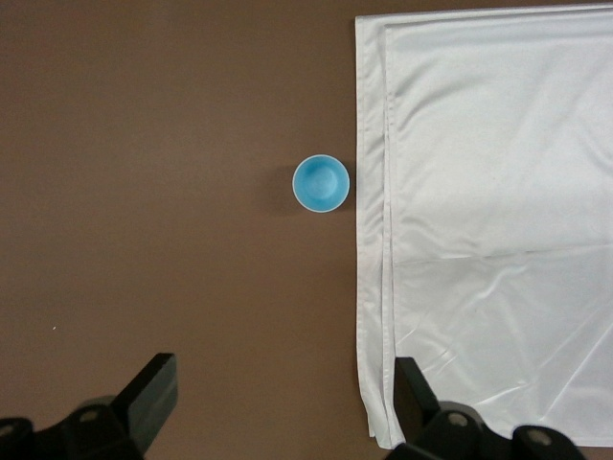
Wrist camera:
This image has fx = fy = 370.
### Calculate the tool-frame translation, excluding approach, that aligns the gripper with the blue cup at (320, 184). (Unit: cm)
right 2.6 / up 10.1

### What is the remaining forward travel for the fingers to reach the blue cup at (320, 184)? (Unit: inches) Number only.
15.8

